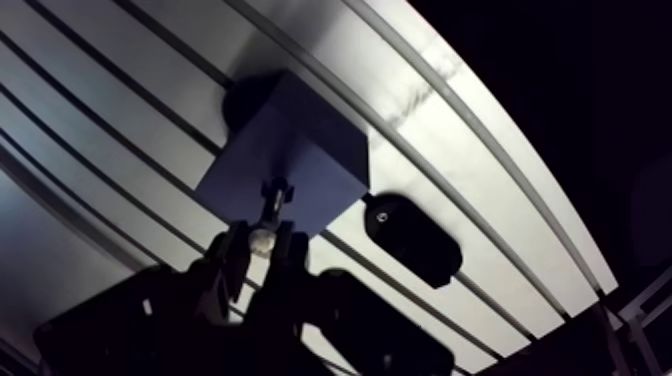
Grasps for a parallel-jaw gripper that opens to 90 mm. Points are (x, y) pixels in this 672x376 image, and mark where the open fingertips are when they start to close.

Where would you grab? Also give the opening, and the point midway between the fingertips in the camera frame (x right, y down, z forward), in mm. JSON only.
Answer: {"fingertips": [[411, 280], [465, 222]], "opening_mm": 75, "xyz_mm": [89, 46, 314]}

